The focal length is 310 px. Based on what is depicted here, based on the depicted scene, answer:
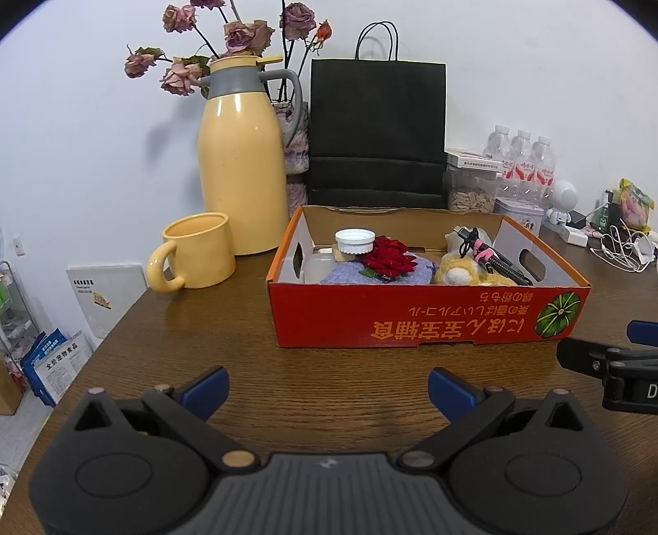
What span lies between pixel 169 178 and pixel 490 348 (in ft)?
2.604

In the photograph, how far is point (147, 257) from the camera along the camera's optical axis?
80.5 centimetres

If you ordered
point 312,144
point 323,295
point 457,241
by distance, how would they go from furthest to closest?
point 312,144, point 457,241, point 323,295

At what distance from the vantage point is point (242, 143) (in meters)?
0.380

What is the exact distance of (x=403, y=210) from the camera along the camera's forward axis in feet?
1.420

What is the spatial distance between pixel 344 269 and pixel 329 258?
0.127 ft

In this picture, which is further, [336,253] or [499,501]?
[336,253]

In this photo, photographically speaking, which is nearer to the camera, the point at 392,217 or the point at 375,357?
the point at 375,357

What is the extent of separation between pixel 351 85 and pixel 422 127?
152mm

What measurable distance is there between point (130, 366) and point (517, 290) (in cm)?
38.3

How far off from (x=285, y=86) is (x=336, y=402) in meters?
0.519

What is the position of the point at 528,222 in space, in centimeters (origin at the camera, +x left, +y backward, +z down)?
(-42.1, -53.5, -15.9)

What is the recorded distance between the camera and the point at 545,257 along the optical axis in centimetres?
32.1

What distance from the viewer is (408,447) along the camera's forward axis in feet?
0.637

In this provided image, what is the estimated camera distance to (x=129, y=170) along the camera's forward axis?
2.170 feet

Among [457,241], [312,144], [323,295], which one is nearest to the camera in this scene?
[323,295]

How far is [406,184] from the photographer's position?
548 mm

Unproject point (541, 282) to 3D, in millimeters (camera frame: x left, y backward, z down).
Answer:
(-273, -326, -20)

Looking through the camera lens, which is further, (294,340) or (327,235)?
(327,235)

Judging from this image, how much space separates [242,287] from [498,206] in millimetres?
535

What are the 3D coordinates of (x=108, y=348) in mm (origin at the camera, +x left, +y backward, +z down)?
(254, -281, 59)

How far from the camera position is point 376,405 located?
0.748 ft

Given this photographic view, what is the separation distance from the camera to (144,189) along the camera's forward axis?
0.691m
